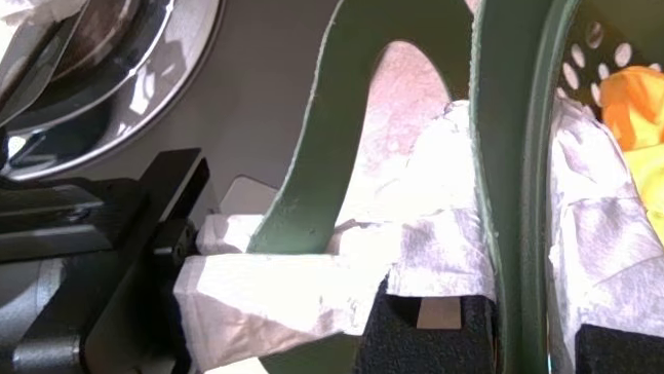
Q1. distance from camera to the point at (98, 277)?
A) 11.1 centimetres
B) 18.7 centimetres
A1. B)

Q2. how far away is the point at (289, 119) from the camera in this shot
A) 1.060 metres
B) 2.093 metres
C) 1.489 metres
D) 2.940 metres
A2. A)

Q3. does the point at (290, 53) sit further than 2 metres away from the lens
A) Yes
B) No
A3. B)

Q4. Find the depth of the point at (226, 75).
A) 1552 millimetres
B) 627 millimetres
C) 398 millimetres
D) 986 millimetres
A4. D)

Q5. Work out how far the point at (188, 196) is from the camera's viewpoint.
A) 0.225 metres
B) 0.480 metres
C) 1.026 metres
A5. A)

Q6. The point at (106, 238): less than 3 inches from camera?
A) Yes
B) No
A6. B)

